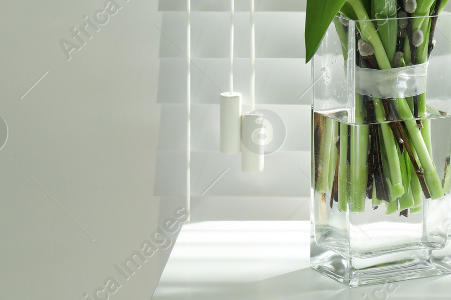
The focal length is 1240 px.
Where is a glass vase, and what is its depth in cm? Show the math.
Location: (384, 151)
Edges: (376, 281), (388, 21)
Size in the image = √((388 - 376)² + (281 - 21)²) = 260 px
Real size ≈ 19.6 cm
Distance from the camera = focal length · real size / size in the image = 1240 · 19.6 / 260 = 93.5 cm
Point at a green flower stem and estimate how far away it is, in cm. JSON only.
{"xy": [398, 104], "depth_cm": 92.5}
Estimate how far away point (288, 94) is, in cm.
112.1
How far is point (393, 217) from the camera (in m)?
0.938
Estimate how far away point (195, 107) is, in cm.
112.0
